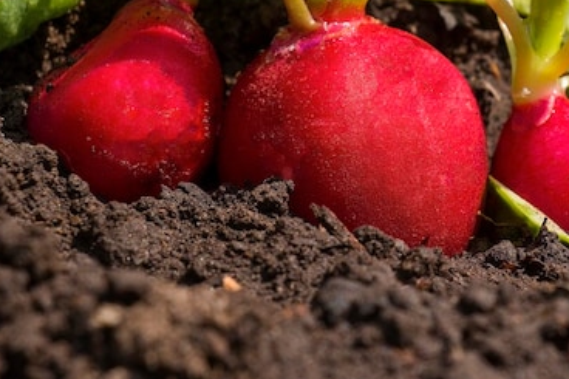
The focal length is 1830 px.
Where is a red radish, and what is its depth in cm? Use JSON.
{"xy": [362, 132], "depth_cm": 22.7}
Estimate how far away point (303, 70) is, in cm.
23.1
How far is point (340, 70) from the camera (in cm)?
22.9
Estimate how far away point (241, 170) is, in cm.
23.2
